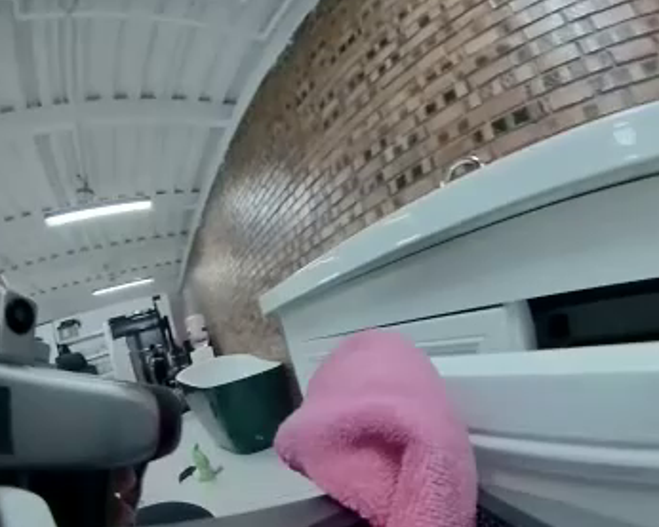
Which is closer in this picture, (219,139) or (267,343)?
(267,343)

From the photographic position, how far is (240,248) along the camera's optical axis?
262.6 centimetres

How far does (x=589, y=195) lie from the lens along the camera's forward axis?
200 mm

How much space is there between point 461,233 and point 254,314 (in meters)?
2.40

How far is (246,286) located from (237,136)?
4.154ft

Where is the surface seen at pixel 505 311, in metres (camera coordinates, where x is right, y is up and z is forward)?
(0.196, -0.047, 0.280)

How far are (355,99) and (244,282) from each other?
1825 mm

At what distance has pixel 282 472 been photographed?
4.343 feet

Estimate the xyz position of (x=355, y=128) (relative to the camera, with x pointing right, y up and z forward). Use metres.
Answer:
(0.083, 0.574, 1.245)

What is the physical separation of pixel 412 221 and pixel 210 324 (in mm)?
4654

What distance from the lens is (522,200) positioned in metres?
0.23

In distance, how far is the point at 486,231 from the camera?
0.981 feet

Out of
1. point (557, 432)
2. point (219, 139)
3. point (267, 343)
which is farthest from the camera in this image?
point (219, 139)

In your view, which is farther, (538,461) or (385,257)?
(385,257)

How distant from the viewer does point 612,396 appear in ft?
0.17

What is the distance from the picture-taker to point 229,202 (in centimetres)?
281.4

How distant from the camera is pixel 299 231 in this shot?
1.68 metres
